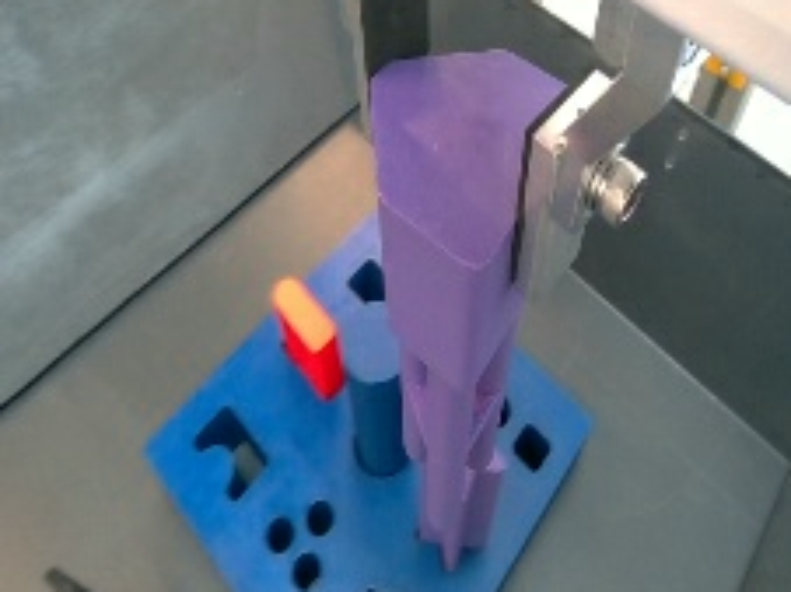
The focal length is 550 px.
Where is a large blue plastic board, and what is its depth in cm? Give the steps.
Pixel: (323, 558)
Edges: (189, 404), (499, 587)
Size in pixels = √((499 − 189)² + (587 − 404)²) = 360 px
Physical size ≈ 23.8 cm
Depth = focal length × physical size ÷ size in pixels = 550 × 23.8 ÷ 360 = 36.4 cm
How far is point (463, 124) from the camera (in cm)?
13.2
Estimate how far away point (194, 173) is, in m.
0.515
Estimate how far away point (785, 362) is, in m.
0.415
